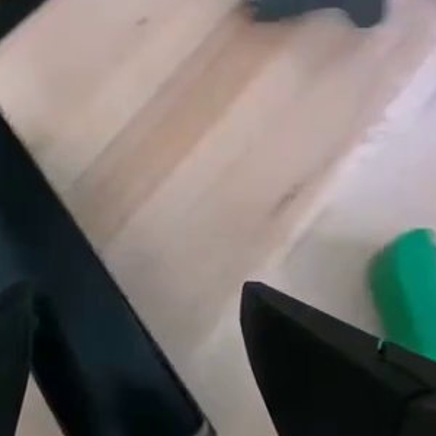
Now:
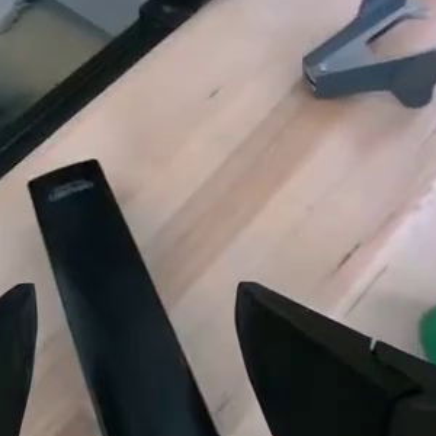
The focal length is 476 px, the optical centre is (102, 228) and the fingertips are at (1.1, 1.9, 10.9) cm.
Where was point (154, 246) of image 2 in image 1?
[74, 195]
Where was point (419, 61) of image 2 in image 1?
out of view
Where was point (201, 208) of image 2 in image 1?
[126, 151]
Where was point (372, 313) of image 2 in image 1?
[316, 255]
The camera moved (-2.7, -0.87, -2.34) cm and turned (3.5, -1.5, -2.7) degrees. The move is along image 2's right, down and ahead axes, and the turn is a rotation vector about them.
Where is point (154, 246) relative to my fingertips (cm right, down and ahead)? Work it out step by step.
Match in image 1: (74, 195)
Lens distortion: small
Without the rotation = (74, 195) rotated by (-3.5, 1.5, 2.7) degrees = (87, 223)
Parallax in x = 87 - 154 = -67 px
Pixels from centre = 87 - 102 = -15 px
Depth = (focal length * move right - pixels from centre * move ahead) / parallax = (476 * (-2.7) - (-15) * (-2.34)) / (-67) = (-1285.2 - 35.1) / (-67) = -1320.3 / (-67) = 19.7 cm
Right of the camera = (x - centre x) * depth / focal length = (154 - 102) * 19.7 / 476 = 2.2 cm
Down from the camera = (y - centre y) * depth / focal length = (246 - 228) * 19.7 / 476 = 0.7 cm
Offset = (right, down, depth) - fingertips = (2.2, 0.7, 19.7) - (1.1, 1.9, 10.9) = (1.1, -1.2, 8.8) cm
Would closing now pinch that exact spot? no
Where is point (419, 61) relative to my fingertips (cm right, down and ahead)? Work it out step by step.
Match in image 1: out of view, so can't triangulate
Depth: about 19.1 cm
Right of the camera: about 12.9 cm
Down from the camera: about -6.8 cm
Offset = (right, down, depth) - fingertips = (12.9, -6.8, 19.1) - (1.1, 1.9, 10.9) = (11.8, -8.7, 8.2) cm
Would closing now pinch that exact spot? no
